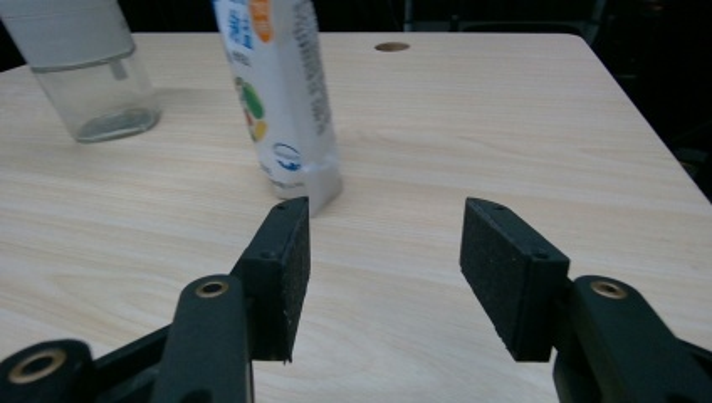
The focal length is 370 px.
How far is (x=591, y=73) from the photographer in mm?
386

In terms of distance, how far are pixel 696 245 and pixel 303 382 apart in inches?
8.02

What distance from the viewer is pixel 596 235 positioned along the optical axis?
0.637 feet

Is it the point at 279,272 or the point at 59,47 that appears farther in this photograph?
the point at 59,47

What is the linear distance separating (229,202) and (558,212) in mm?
202

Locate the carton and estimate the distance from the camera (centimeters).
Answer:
[281, 93], 17.2 centimeters

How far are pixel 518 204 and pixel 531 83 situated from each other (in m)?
0.211

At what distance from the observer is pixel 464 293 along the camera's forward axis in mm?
170

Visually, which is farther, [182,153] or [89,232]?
[182,153]

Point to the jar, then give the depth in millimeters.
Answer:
(84, 68), 291 millimeters

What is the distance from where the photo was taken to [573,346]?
0.214ft

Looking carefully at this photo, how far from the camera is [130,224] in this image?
22.7cm

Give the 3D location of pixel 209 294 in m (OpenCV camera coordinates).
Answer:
(-0.026, 0.017, 0.065)

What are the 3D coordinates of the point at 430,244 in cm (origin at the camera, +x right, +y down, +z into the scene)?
(4.1, 2.3, 19.7)

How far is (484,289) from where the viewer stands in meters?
0.088

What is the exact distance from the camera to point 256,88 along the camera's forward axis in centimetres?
17.9

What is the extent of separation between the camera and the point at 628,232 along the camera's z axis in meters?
0.195

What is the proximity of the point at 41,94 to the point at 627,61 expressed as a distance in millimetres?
1835
